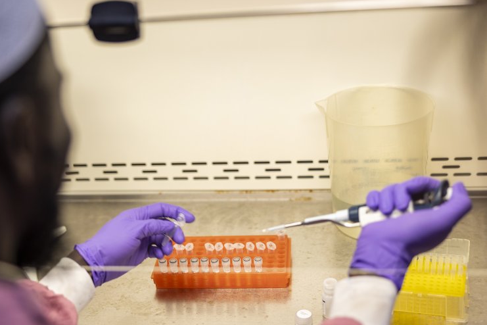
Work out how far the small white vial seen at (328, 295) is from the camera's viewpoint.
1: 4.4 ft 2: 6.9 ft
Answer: 1
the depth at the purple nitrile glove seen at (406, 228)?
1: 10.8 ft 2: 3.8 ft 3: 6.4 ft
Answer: 2
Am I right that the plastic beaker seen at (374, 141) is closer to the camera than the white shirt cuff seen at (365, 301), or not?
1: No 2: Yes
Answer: 1
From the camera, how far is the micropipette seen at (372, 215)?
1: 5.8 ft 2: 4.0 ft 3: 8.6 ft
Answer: 2
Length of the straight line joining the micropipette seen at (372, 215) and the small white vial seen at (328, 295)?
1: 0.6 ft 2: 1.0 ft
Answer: 1
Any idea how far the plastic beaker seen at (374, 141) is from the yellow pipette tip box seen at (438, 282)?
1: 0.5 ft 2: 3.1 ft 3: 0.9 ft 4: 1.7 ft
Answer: 3
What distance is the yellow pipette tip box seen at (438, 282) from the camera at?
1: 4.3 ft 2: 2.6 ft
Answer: 1
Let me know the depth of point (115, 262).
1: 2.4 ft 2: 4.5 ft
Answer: 2
